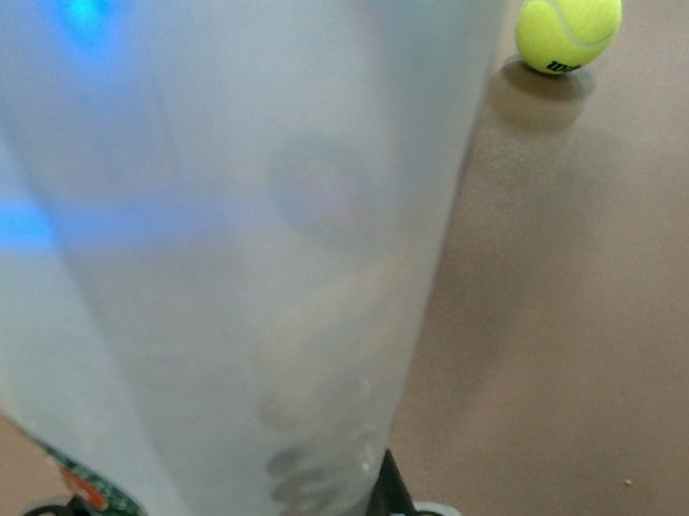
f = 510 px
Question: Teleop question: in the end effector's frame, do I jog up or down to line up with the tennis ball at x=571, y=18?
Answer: Up

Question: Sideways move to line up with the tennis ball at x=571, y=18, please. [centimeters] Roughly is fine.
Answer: 21 cm to the right

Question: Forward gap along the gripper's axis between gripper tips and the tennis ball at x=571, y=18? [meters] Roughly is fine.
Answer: About 0.20 m

